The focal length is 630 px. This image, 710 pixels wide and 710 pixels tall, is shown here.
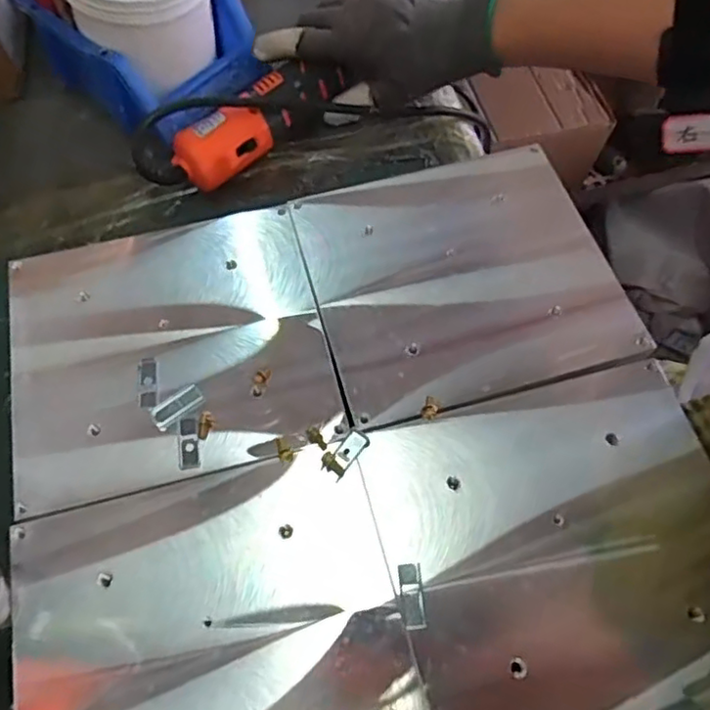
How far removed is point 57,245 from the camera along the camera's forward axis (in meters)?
0.434

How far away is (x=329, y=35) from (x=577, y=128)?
19.46 inches

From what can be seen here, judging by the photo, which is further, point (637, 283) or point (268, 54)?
point (637, 283)

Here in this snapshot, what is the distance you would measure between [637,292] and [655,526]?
90.9 cm

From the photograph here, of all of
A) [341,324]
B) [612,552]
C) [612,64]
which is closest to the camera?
[612,552]

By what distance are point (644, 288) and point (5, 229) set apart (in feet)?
3.313

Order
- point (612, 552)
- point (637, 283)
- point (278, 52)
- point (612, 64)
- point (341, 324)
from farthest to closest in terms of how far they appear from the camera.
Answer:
point (637, 283), point (278, 52), point (612, 64), point (341, 324), point (612, 552)

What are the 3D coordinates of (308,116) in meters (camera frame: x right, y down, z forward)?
(-0.034, -0.174, 0.464)

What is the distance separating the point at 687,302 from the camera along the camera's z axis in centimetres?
109.6

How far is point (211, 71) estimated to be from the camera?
459mm

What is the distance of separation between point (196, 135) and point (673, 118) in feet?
1.004

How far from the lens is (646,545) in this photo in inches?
11.11

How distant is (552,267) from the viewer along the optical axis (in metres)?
0.345

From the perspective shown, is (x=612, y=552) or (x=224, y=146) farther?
(x=224, y=146)

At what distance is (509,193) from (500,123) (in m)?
0.500

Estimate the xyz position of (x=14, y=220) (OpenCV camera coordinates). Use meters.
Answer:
(-0.234, -0.092, 0.436)

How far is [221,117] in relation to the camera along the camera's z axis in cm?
42.2

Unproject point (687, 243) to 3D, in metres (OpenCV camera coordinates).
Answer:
(0.567, -0.191, 1.081)

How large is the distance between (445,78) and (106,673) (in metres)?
0.410

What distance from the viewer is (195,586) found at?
0.302 metres

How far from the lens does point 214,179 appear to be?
422mm

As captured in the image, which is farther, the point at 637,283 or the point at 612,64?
the point at 637,283

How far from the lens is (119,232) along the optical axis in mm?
434
